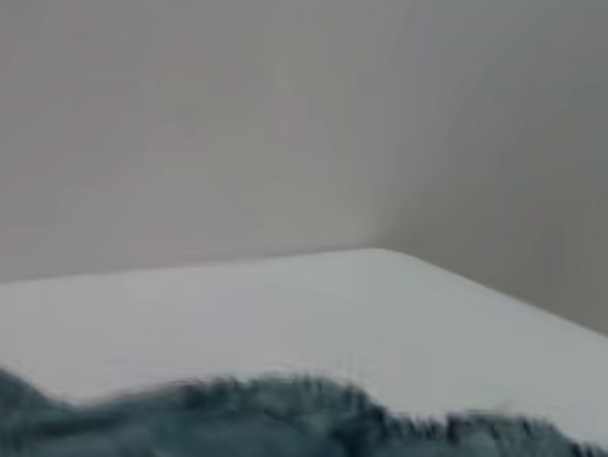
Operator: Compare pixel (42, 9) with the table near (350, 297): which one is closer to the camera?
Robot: Pixel (42, 9)
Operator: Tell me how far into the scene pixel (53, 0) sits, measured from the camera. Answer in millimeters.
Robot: Approximately 498mm
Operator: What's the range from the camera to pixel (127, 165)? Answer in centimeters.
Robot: Approximately 56.8cm
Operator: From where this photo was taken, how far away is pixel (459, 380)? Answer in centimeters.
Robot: Approximately 54.8cm
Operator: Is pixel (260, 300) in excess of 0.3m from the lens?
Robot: Yes
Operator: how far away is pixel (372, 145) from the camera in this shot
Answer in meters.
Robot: Approximately 0.720m
